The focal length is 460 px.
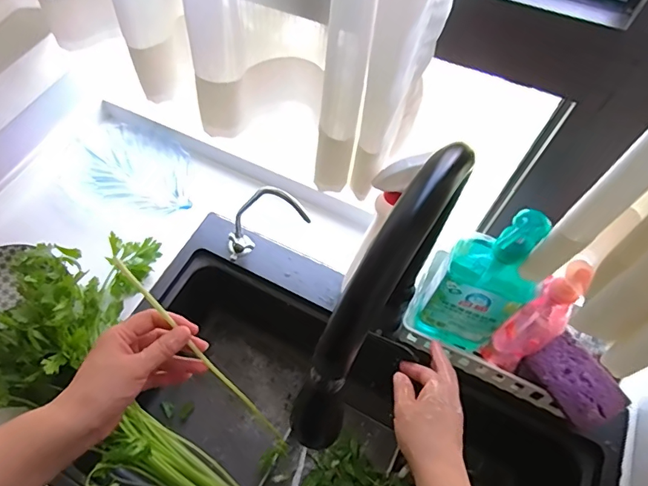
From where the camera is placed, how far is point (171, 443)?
0.665m

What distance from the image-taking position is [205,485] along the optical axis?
68.1 cm

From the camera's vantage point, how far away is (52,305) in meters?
0.550

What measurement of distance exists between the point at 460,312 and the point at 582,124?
0.248 meters

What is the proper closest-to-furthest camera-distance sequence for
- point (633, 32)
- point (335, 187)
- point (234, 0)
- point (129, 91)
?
1. point (633, 32)
2. point (234, 0)
3. point (335, 187)
4. point (129, 91)

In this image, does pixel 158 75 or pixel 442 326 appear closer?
pixel 158 75

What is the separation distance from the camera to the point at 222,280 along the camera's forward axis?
0.844 metres

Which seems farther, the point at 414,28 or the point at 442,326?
the point at 442,326

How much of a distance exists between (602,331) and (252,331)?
61.4cm

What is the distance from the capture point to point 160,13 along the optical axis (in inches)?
20.06

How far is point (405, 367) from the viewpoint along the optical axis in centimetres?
56.2

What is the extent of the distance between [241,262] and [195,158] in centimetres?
22.2

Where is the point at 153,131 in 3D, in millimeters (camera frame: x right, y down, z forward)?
(-326, -213, 854)

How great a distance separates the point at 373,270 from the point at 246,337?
0.663 metres

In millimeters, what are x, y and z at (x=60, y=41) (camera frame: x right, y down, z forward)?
(-402, -307, 664)

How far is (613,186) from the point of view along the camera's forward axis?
38.2cm

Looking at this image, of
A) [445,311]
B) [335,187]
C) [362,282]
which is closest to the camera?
[362,282]

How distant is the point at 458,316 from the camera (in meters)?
0.613

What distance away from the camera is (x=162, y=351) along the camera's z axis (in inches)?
16.82

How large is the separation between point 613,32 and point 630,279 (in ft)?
0.671

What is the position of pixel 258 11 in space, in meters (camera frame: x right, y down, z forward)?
(-0.070, -0.241, 0.479)

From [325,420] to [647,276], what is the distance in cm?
28.4

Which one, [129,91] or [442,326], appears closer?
[442,326]
